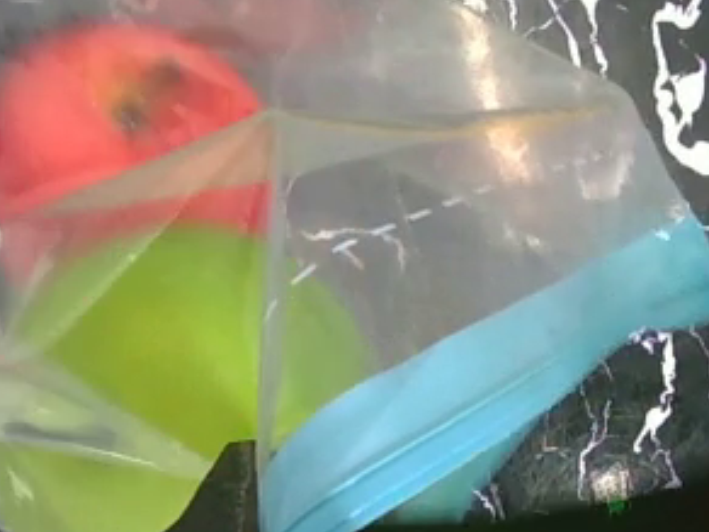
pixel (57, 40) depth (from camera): 10.9in
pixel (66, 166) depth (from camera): 10.9in
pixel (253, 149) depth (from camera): 11.8in
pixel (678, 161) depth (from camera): 14.5in
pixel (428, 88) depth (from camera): 12.6in
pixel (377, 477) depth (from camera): 4.3in
